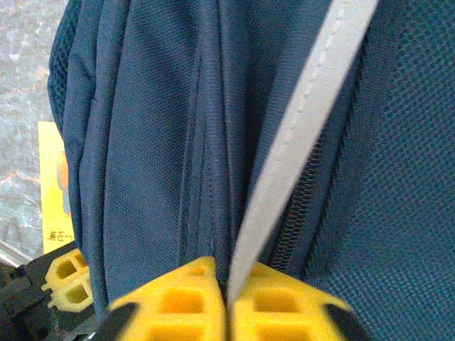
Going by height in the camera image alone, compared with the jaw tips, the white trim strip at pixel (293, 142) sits higher.
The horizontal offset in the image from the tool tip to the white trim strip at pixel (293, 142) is 1.3 cm right.
